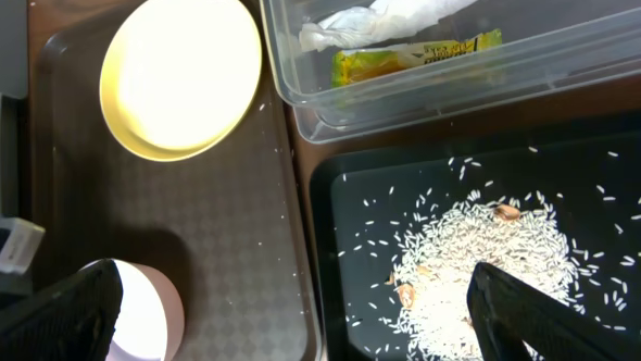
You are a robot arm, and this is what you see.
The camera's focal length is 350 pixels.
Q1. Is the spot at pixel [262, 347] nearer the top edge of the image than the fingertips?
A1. no

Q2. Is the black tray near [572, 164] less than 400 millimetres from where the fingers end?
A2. yes

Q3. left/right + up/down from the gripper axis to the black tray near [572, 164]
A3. right by 207 millimetres, then down by 37 millimetres

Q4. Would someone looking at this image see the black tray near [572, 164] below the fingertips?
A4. no

